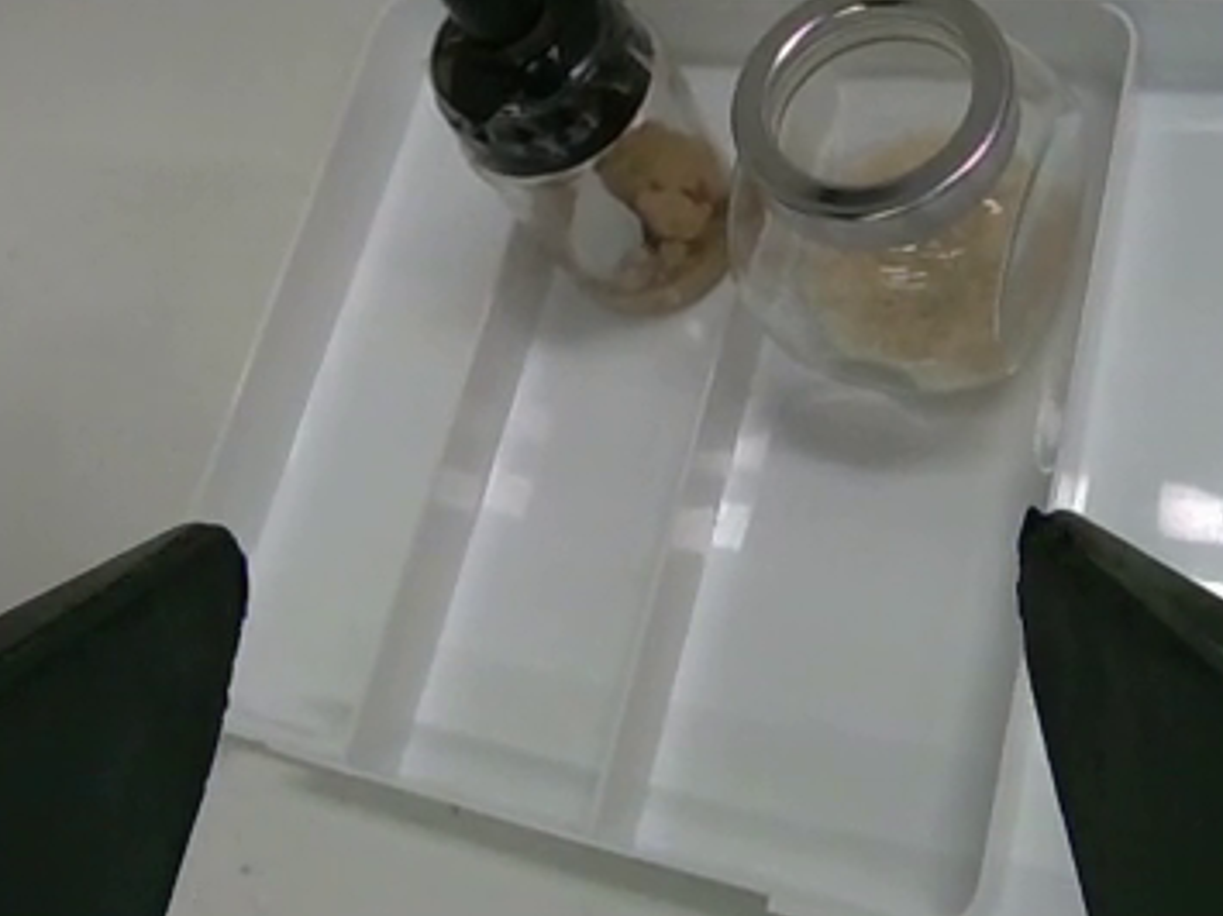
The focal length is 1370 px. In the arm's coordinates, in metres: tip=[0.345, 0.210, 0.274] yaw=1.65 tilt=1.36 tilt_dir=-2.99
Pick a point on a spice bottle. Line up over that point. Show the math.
Spice bottle: at (566, 101)
Spot straight below the gripper: (953, 844)
Error right in the image ~ -0.066 m
Error up in the image ~ 0.172 m
Image right, in the arm's axes = (cos(yaw), sin(yaw)) = (cos(1.65), sin(1.65)) = (-0.079, 0.997)
Image up, in the arm's axes = (-sin(yaw), cos(yaw)) = (-0.997, -0.079)
Move = error right * image right + error up * image up = -0.066 * (-0.079, 0.997) + 0.172 * (-0.997, -0.079) = (-0.166, -0.079) m
Target = tip + move = (0.345, 0.210) + (-0.166, -0.079) = (0.179, 0.131) m
Distance to move = sqrt((-0.166)**2 + (-0.079)**2) = 0.184 m
Lined up to begin with (within 0.02 m)? 0.184 >= 0.02, so no
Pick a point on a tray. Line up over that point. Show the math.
Tray: at (611, 583)
Spot straight below the gripper: (953, 844)
Error right in the image ~ -0.095 m
Error up in the image ~ 0.081 m
Image right, in the arm's axes = (cos(yaw), sin(yaw)) = (cos(1.65), sin(1.65)) = (-0.079, 0.997)
Image up, in the arm's axes = (-sin(yaw), cos(yaw)) = (-0.997, -0.079)
Move = error right * image right + error up * image up = -0.095 * (-0.079, 0.997) + 0.081 * (-0.997, -0.079) = (-0.073, -0.101) m
Target = tip + move = (0.345, 0.210) + (-0.073, -0.101) = (0.272, 0.109) m
Distance to move = sqrt((-0.073)**2 + (-0.101)**2) = 0.125 m
Lined up to begin with (within 0.02 m)? 0.125 >= 0.02, so no
